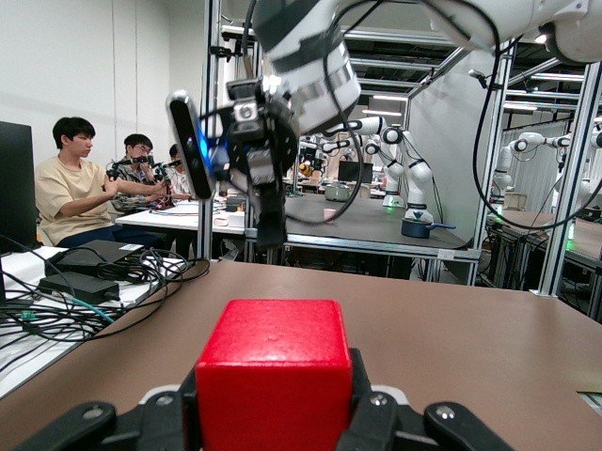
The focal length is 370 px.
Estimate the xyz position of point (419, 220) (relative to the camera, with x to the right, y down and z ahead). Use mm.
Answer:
(729, -59, 2310)

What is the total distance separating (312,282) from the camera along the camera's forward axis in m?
1.192

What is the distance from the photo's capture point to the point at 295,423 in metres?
0.124

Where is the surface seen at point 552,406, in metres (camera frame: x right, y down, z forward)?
(0.426, 0.303, 0.620)

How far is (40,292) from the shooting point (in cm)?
95.9

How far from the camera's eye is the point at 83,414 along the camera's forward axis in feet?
0.343

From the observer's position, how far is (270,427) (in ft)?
0.415

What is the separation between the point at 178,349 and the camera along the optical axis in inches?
28.45

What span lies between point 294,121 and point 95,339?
620 mm

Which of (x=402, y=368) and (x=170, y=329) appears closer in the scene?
(x=402, y=368)

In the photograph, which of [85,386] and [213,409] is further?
[85,386]

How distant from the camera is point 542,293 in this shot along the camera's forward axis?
48.48 inches

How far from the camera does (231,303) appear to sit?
0.511ft

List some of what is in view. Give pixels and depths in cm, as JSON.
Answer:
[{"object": "block", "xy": [275, 381], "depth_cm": 12.4}]

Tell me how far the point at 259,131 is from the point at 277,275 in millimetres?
892

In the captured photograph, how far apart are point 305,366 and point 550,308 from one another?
1.250m

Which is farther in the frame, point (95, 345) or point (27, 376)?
point (95, 345)

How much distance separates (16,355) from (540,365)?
1.027 metres
